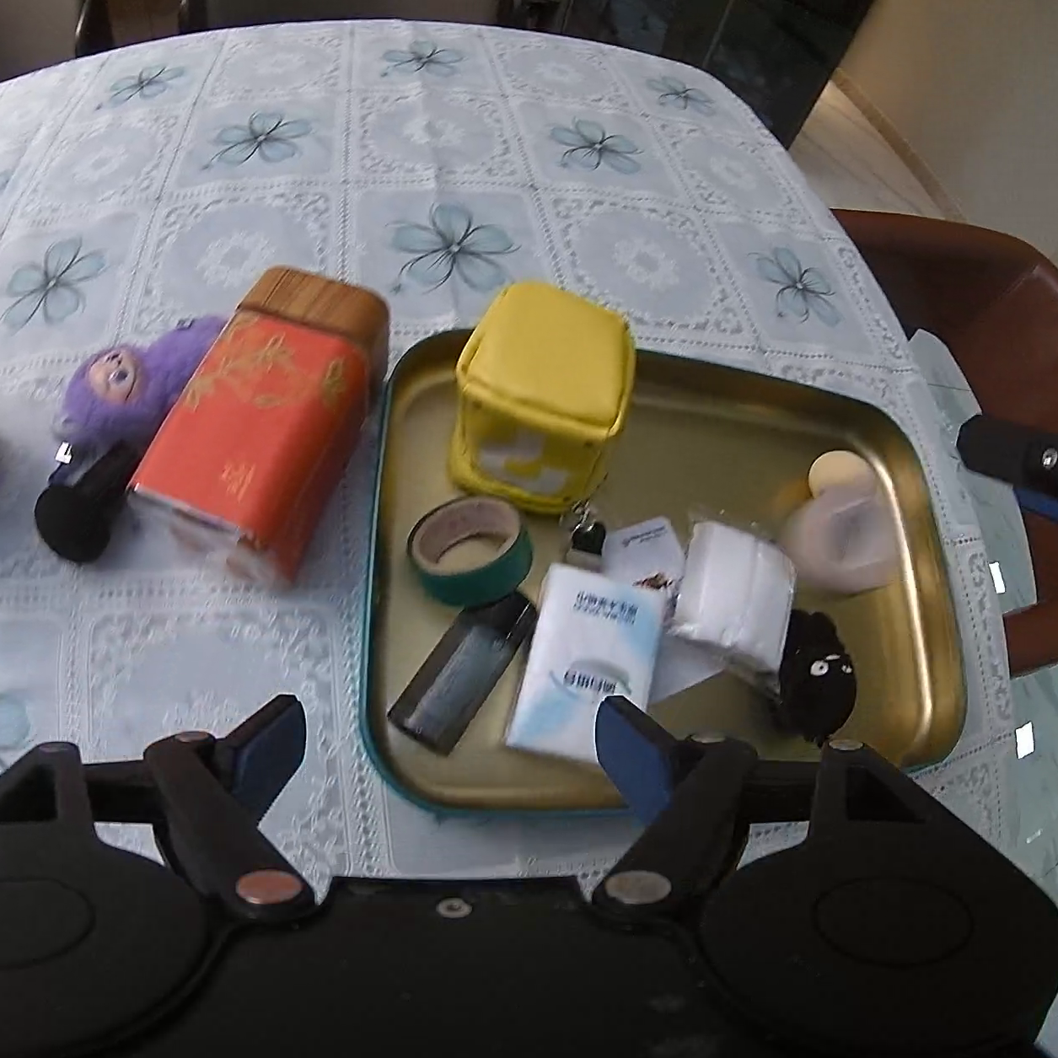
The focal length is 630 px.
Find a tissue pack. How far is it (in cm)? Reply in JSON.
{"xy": [590, 667], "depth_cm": 23.6}
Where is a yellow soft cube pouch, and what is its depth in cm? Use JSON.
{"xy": [548, 405], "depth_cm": 22.1}
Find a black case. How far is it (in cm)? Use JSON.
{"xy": [464, 671], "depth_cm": 23.6}
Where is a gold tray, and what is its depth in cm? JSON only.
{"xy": [864, 422], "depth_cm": 31.2}
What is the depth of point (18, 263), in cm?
30.7
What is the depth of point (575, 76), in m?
0.443
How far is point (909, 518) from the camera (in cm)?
30.2
